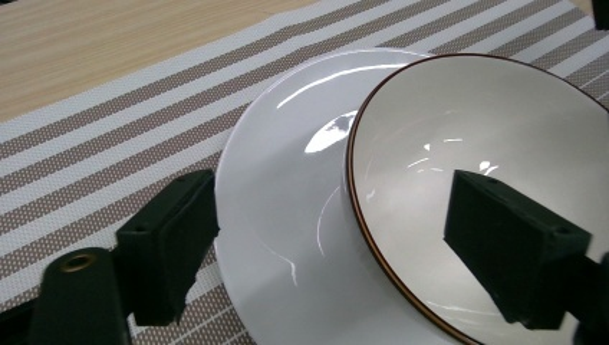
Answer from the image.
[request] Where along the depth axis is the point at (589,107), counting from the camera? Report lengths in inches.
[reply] 4.9 inches
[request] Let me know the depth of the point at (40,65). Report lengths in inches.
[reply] 8.1 inches
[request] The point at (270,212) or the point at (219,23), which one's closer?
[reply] the point at (270,212)
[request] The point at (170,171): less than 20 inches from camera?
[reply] yes
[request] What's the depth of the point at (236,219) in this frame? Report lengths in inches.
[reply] 6.1 inches
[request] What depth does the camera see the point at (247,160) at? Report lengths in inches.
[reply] 6.6 inches
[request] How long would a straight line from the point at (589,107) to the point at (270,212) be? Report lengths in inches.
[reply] 5.7 inches
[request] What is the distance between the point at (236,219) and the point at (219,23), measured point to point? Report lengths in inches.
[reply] 6.2 inches
